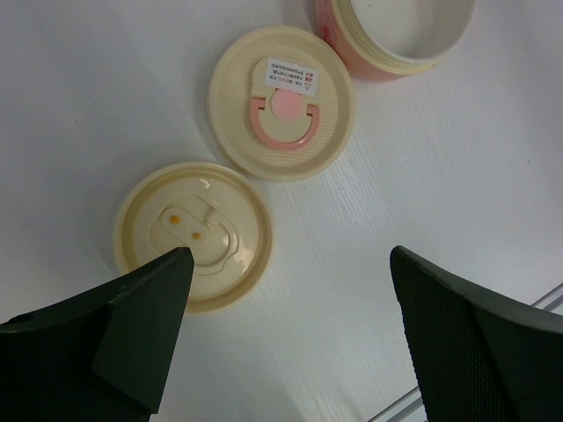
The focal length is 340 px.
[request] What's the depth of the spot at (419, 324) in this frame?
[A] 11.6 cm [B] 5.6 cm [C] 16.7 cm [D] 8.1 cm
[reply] A
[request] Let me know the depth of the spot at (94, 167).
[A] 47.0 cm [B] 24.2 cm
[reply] B
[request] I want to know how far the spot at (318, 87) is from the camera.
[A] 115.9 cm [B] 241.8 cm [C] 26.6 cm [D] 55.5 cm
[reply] C
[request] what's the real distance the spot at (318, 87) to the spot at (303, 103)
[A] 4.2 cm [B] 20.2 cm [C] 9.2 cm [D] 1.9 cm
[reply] D
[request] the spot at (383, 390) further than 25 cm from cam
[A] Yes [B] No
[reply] A
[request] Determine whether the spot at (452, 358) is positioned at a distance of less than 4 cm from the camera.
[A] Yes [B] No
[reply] B
